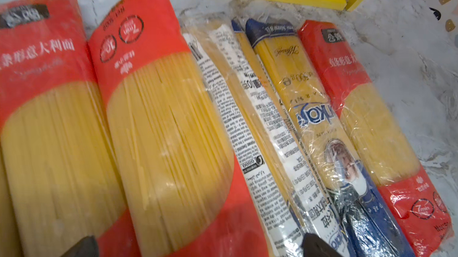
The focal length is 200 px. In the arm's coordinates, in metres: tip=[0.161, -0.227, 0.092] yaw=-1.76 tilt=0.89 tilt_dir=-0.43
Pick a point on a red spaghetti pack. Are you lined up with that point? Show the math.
Red spaghetti pack: pixel (410, 194)
Where the gripper would land, going straight down: (190, 247)
Offset right in the picture ≈ 0.249 m
Offset up in the picture ≈ 0.035 m
Picture right, in the arm's axes = (cos(yaw), sin(yaw)) = (cos(-1.76), sin(-1.76)) = (-0.188, -0.982)
Picture up, in the arm's axes = (-sin(yaw), cos(yaw)) = (0.982, -0.188)
Move = offset right × picture right + offset up × picture up = 0.249 × (-0.188, -0.982) + 0.035 × (0.982, -0.188) = (-0.012, -0.251) m
Target = tip + move = (0.161, -0.227) + (-0.012, -0.251) = (0.149, -0.478) m
Distance to move = √((-0.012)² + (-0.251)²) = 0.251 m
Lined up (within 0.02 m)? 0.251 ≥ 0.02, so no
